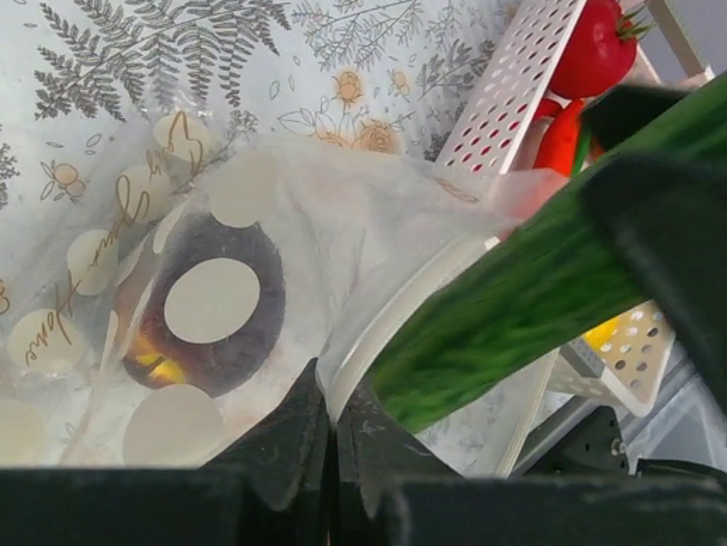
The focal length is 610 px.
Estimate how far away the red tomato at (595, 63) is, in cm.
43.4
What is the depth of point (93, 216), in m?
0.29
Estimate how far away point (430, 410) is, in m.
0.15
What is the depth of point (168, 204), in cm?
30.5
